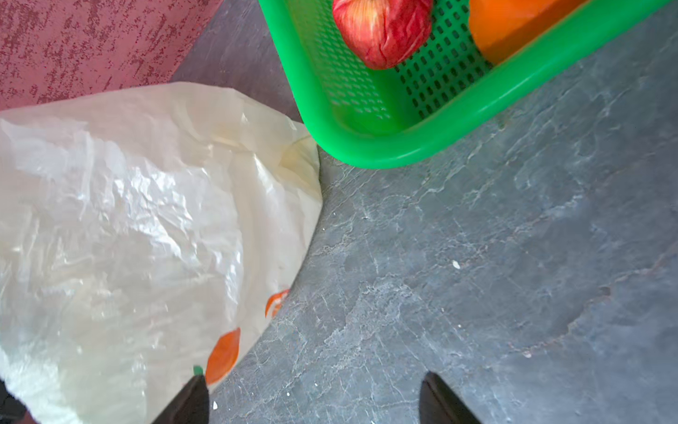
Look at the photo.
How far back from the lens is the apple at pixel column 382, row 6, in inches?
The depth is 8.2 inches.
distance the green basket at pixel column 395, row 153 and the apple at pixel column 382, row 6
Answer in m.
About 0.106 metres.
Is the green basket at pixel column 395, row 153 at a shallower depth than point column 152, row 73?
Yes.
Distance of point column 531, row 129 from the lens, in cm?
Approximately 22.1 centimetres.
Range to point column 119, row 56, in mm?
I'd estimate 468 millimetres.
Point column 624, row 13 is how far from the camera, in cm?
It's roughly 12.1 centimetres from the lens.
